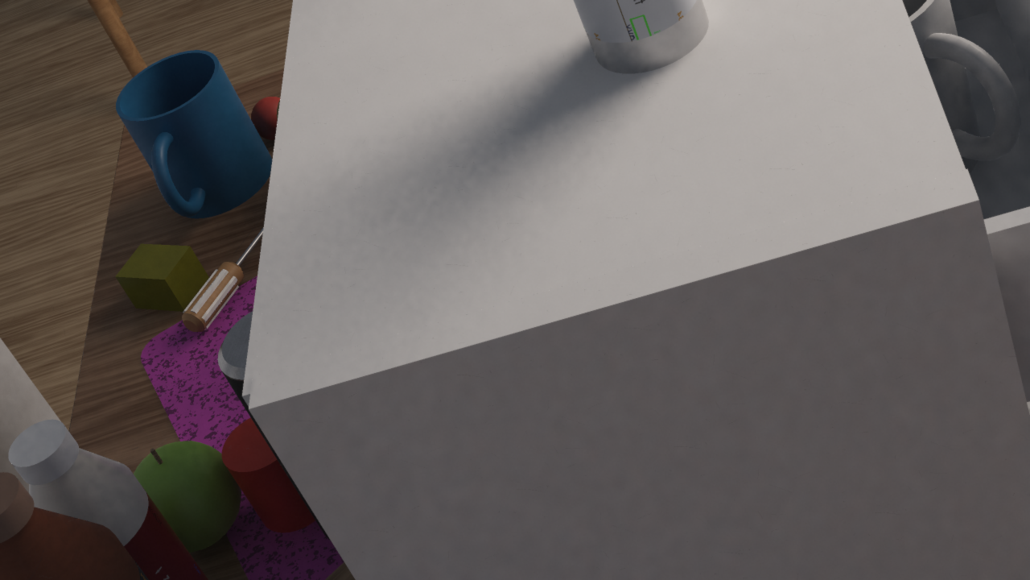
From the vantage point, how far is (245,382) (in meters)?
0.634

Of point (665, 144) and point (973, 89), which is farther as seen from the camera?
point (973, 89)

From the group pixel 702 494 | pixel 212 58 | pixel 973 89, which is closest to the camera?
pixel 702 494

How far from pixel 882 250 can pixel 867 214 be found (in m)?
0.013

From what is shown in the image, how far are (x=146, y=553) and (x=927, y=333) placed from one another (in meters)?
0.432

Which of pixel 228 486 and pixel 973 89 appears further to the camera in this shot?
pixel 228 486

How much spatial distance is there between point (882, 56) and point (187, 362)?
23.01 inches

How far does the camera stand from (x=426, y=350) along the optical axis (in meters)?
0.611

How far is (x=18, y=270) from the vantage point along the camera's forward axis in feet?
8.609

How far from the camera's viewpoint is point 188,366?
43.47 inches

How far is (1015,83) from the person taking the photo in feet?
2.631

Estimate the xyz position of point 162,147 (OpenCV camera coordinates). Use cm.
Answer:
(-22.8, -9.2, 116.3)

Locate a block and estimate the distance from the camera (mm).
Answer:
(162, 277), 1135 mm

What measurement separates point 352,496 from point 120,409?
18.96 inches

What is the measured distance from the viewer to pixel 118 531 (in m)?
0.860

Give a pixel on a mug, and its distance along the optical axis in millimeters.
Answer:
(195,136), 1182 millimeters

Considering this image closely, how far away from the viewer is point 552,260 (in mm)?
625

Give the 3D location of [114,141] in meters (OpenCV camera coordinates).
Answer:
(-0.627, -0.232, 2.808)

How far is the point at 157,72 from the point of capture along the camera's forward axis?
1.227 m
